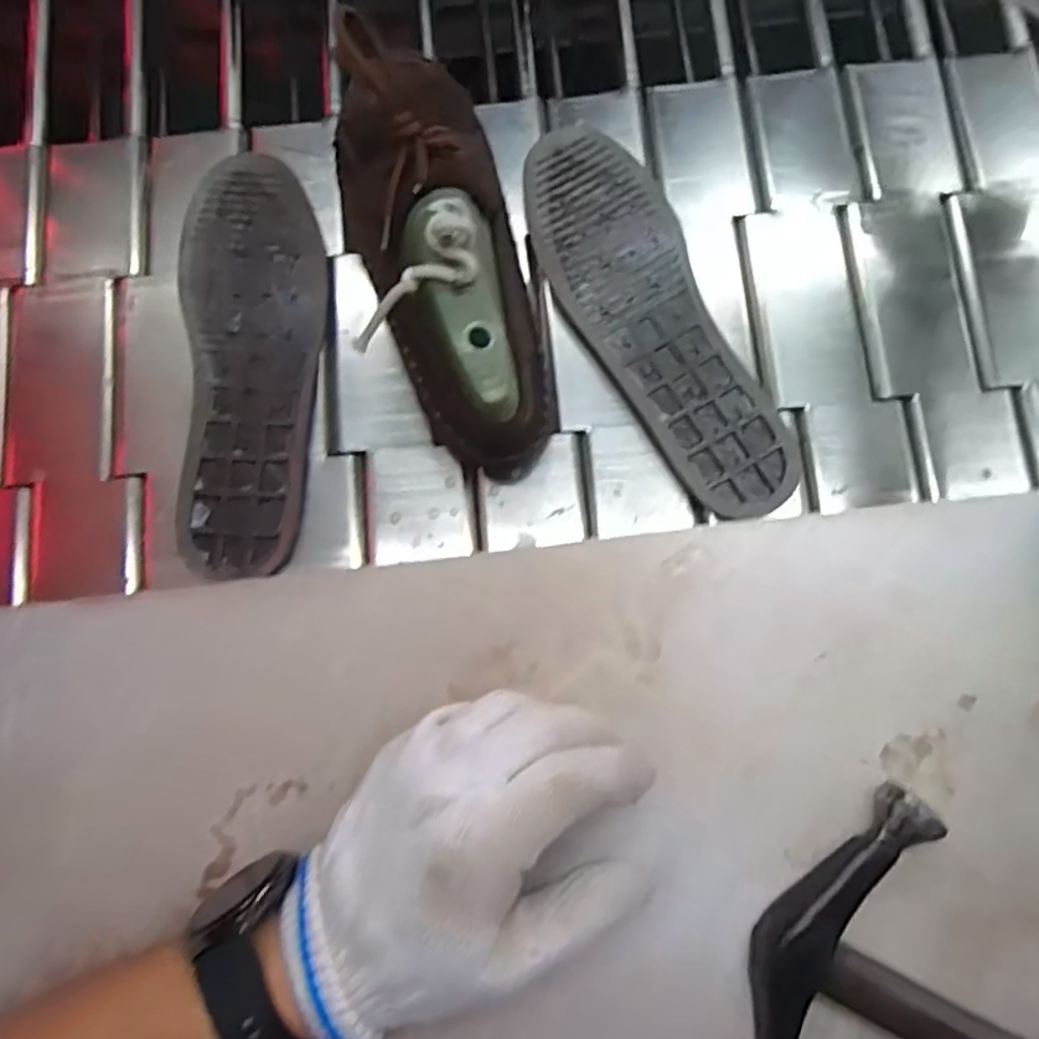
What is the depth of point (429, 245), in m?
0.327
